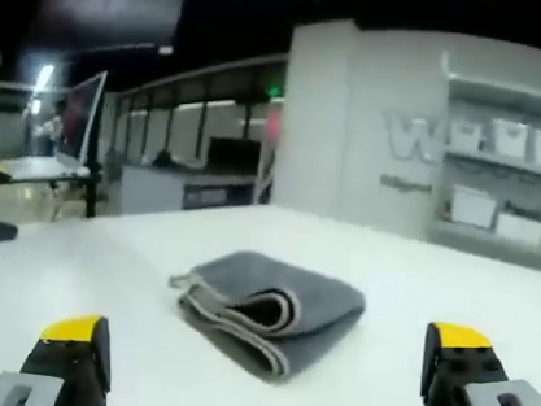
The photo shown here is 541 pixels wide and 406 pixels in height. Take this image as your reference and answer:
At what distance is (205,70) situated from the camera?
4.276m

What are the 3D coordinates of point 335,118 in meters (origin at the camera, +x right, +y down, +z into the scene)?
(0.631, -0.809, 2.528)

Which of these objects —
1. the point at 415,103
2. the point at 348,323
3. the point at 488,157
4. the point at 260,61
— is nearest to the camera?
the point at 348,323

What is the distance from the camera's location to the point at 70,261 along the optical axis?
0.371 m

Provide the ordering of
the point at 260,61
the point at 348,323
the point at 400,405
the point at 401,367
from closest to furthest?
the point at 400,405
the point at 401,367
the point at 348,323
the point at 260,61

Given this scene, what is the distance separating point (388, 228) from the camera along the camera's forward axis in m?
2.485

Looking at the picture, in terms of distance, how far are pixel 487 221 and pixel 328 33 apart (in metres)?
2.347

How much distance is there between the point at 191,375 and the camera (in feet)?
0.705

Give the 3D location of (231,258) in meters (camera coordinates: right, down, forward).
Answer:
(-0.054, 0.078, 0.378)

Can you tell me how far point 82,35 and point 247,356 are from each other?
2.642 ft

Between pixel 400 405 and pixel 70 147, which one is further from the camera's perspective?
pixel 70 147

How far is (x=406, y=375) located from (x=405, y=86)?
269.8 centimetres

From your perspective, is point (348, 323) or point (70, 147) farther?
point (70, 147)

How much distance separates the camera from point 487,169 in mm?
1896

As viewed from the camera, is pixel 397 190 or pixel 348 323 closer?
pixel 348 323

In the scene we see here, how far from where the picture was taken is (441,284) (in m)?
0.509

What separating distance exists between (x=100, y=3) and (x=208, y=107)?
394.1 centimetres

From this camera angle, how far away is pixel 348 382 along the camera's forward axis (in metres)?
0.231

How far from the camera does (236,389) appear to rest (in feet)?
0.682

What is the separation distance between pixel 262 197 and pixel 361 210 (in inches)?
40.38

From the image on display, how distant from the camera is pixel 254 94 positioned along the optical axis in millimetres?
3758

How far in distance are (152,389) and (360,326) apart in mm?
276

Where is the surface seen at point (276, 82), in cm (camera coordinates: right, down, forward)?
(10.2, -166.0, 355.1)
